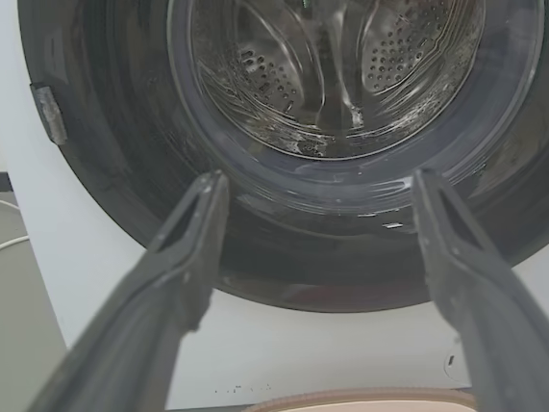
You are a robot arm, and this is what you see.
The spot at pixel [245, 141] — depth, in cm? 46.1 centimeters
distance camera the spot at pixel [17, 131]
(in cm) 41.7 centimeters
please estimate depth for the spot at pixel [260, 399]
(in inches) 24.6 inches
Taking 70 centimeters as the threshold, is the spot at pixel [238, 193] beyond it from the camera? no
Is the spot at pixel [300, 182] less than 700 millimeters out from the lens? yes
